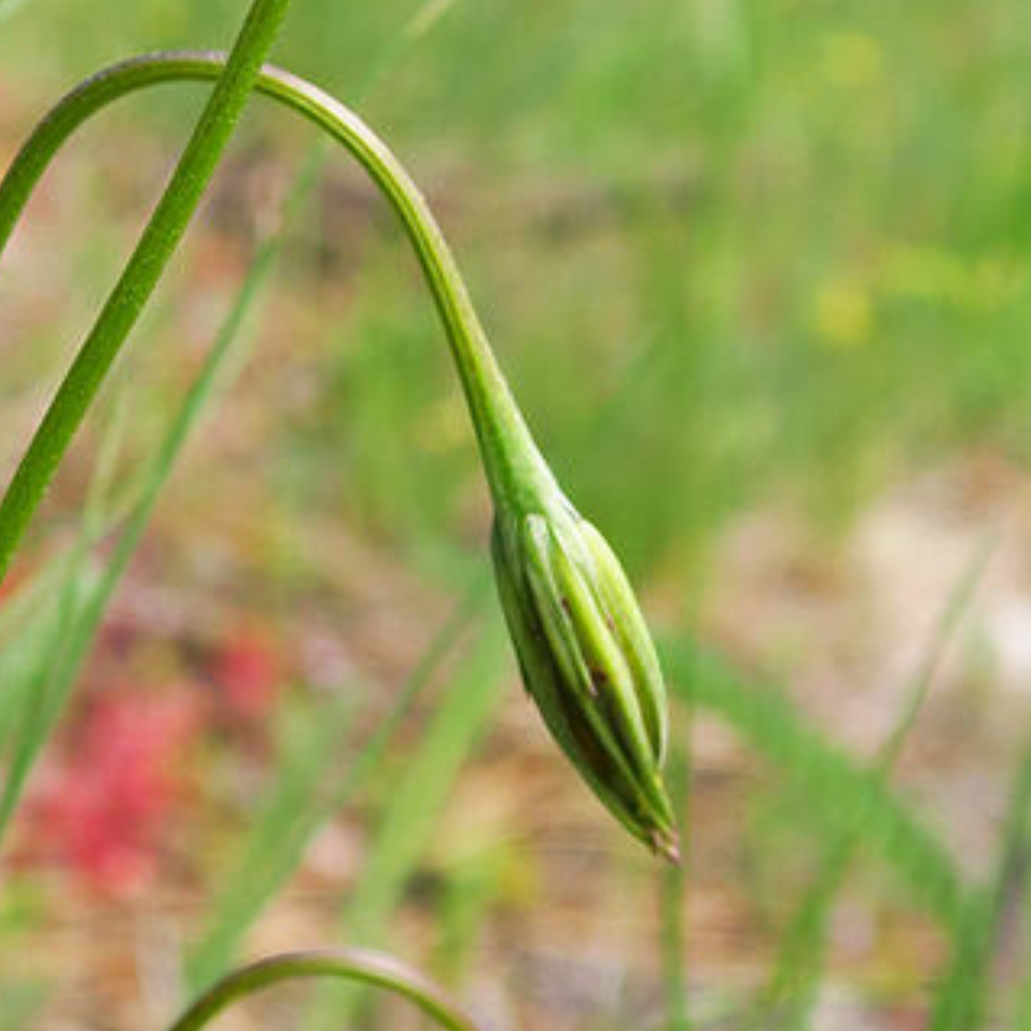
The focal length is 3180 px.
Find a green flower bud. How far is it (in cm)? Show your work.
Position in the image: (586, 657)
Edge pixels: (521, 489), (673, 861)
Size in the image = √((673 − 521)² + (861 − 489)²) = 402 px
Real size ≈ 1.7 cm
Depth = focal length × real size ÷ size in the image = 3180 × 1.7 ÷ 402 = 13.4 cm
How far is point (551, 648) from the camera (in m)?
0.134
